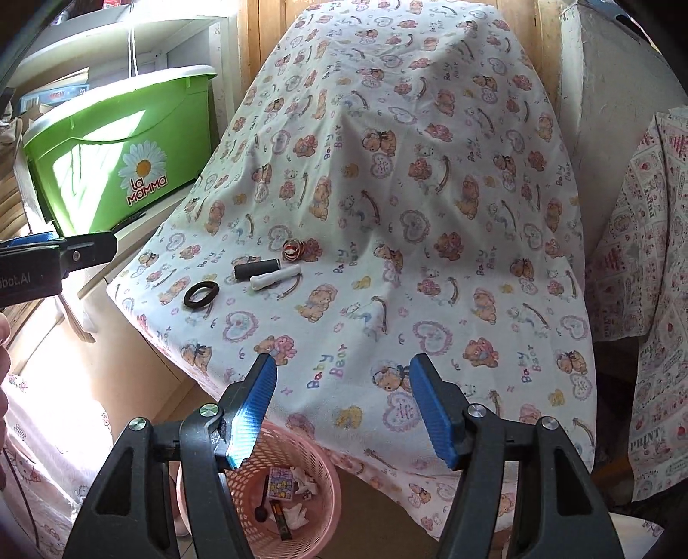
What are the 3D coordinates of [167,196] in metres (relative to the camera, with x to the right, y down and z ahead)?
(-0.380, -0.202, 0.454)

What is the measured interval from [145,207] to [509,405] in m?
0.62

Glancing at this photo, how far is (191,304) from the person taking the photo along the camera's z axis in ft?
0.75

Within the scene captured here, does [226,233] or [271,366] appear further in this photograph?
[226,233]

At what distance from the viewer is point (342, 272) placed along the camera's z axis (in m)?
0.27

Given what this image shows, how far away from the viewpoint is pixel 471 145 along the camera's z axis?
0.795ft

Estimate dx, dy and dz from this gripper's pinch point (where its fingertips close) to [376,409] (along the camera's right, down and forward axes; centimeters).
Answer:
(2.0, 4.0, 2.7)

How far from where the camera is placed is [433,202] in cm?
25.4

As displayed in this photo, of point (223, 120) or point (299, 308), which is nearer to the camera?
point (299, 308)

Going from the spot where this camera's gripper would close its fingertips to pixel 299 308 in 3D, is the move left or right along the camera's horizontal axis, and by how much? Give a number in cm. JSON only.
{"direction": "left", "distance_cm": 4.0}

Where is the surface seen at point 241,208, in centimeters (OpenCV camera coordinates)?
(-13.7, -10.9, 32.7)

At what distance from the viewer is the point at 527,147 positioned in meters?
0.26

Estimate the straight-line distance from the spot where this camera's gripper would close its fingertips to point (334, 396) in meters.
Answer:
0.05

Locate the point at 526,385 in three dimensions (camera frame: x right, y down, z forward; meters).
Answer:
(0.142, 0.074, 0.159)

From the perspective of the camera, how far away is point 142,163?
0.35 m

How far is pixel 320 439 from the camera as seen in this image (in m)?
0.15

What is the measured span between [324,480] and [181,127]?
72.5 centimetres

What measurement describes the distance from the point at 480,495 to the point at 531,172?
1.232 feet

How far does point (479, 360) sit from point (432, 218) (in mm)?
152

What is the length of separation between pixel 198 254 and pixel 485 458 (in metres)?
0.35

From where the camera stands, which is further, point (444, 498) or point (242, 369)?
point (444, 498)

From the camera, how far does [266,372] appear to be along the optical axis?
0.345ft

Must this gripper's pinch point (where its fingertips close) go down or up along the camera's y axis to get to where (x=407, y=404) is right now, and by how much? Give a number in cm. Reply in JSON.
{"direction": "down", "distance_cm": 3.9}

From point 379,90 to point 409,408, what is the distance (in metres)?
0.33

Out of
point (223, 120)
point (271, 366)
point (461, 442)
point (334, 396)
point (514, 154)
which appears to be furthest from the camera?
point (223, 120)

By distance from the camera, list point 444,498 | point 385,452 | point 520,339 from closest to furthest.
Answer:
point 385,452
point 520,339
point 444,498

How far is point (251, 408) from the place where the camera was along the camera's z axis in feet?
0.27
